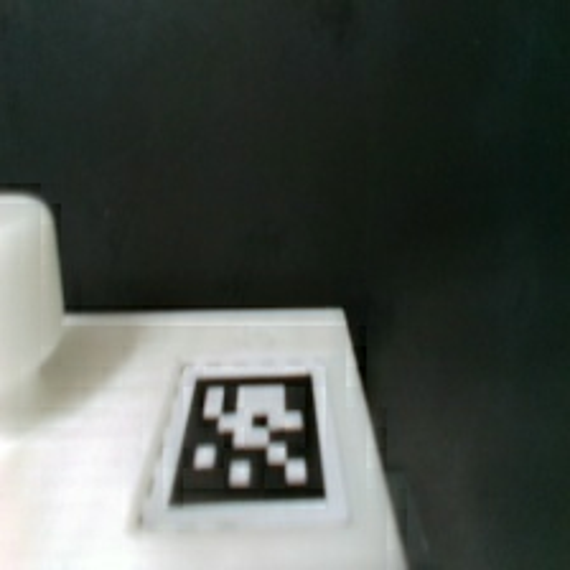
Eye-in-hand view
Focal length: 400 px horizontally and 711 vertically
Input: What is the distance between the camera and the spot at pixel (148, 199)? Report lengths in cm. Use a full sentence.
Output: The estimated depth of the spot at pixel (148, 199) from the camera is 8.9 cm.
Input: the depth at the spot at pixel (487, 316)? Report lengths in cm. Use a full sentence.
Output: The camera sees the spot at pixel (487, 316) at a depth of 9.6 cm.
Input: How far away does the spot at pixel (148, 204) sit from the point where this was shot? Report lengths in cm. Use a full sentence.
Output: The spot at pixel (148, 204) appears at a camera distance of 8.9 cm.
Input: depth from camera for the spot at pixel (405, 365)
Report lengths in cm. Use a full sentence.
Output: The spot at pixel (405, 365) sits 9.7 cm from the camera.
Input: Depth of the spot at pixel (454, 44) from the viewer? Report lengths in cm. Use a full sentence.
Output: As far as I can tell, the spot at pixel (454, 44) is 8.6 cm from the camera.
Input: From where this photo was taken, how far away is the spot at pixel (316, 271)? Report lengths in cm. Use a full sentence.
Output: The photo places the spot at pixel (316, 271) at a depth of 9.3 cm.
